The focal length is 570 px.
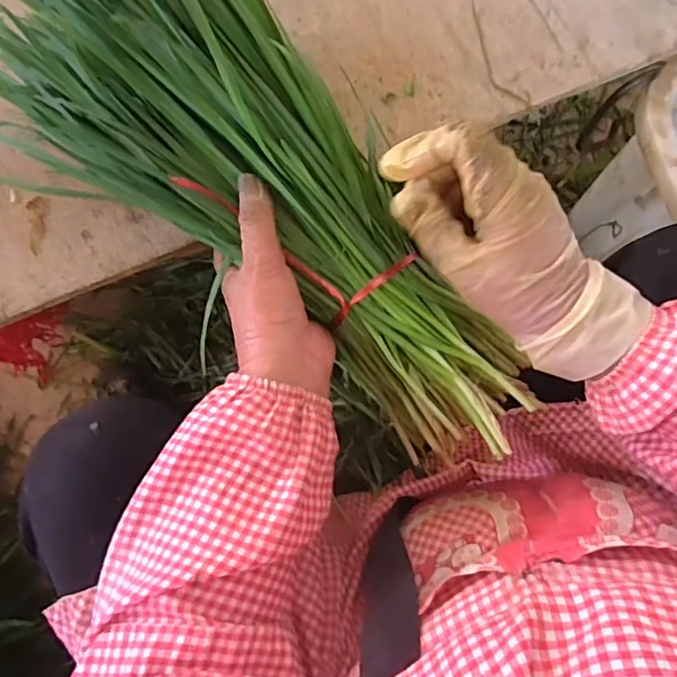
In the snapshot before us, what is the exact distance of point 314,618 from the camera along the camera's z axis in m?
0.331

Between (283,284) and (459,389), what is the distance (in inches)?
4.74

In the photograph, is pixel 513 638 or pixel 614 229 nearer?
pixel 513 638

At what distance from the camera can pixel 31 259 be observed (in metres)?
0.417

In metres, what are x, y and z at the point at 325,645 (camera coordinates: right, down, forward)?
(-0.009, 0.177, 0.333)

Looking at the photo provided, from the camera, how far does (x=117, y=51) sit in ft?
1.062

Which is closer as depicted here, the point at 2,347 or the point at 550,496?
the point at 550,496

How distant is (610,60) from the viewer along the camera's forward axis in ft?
1.612

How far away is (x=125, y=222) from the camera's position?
43.3 cm

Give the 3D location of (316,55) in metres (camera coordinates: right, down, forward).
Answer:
(-0.019, -0.236, 0.473)

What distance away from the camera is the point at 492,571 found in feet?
0.912

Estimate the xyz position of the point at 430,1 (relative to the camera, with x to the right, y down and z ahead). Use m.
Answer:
(0.079, -0.293, 0.496)

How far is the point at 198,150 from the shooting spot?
337 mm

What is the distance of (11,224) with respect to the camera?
42.5 centimetres

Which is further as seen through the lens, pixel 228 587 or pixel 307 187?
pixel 307 187

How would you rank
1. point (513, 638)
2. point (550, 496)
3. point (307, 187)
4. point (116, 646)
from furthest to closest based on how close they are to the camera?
point (550, 496) > point (307, 187) > point (116, 646) > point (513, 638)

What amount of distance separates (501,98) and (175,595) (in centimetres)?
43.7

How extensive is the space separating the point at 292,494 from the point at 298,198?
6.48 inches

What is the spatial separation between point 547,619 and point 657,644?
0.114 feet

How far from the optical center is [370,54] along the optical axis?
0.481 m

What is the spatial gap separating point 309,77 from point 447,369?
0.642 ft

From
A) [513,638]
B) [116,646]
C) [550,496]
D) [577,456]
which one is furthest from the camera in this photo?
[577,456]

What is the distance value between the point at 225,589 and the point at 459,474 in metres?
0.235
